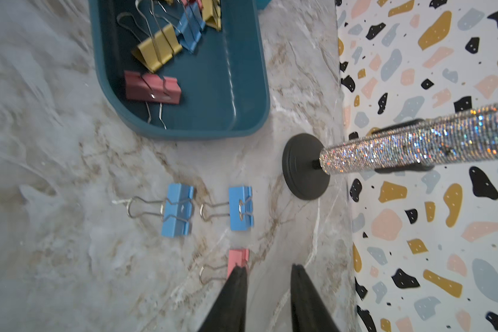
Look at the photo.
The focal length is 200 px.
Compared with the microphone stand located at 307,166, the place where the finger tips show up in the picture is lower.
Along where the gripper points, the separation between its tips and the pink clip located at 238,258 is 0.106 m.
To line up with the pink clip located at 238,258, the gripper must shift left.
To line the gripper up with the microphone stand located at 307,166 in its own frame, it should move 0.061 m to the right and 0.072 m down.
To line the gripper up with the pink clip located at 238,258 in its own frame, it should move 0.039 m to the left and 0.120 m down.
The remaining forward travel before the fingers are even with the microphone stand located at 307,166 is 0.240 m.
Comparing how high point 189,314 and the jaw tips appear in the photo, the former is lower.
